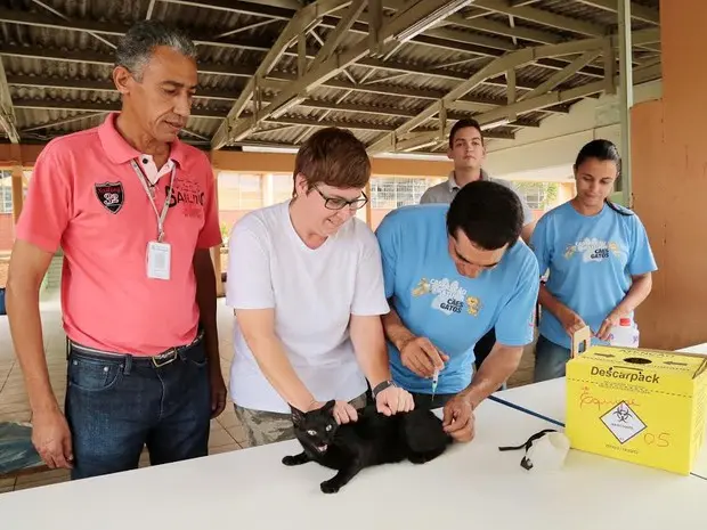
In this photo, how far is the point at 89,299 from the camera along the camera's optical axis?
127 centimetres

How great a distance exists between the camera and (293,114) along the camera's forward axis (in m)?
9.55

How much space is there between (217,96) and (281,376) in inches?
300

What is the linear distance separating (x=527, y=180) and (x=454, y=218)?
12.2m

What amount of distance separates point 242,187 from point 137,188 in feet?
49.7

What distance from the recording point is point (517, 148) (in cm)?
1190

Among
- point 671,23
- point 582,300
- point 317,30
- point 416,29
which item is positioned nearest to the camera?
point 582,300

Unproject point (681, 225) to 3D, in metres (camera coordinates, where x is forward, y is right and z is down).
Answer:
(2.68, 1.52, -0.19)

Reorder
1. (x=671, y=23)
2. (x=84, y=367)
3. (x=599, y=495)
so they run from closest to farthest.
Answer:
(x=599, y=495) → (x=84, y=367) → (x=671, y=23)

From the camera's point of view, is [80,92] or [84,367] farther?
[80,92]

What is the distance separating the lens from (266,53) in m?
7.03

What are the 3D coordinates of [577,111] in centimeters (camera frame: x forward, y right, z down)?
(1047, 406, -279)

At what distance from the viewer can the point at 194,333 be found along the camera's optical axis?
55.8 inches

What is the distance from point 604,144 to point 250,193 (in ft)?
47.9

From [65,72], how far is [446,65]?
494 centimetres

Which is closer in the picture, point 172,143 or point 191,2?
point 172,143

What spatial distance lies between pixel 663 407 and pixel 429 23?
10.7 ft

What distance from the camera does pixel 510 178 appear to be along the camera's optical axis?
40.2 ft

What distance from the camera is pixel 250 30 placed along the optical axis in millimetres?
6441

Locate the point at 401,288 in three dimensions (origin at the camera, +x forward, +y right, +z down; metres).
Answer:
(1.58, 0.13, 0.07)

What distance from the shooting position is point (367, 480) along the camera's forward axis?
1.10 m

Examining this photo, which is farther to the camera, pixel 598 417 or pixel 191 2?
pixel 191 2

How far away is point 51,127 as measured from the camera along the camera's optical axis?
8953 millimetres
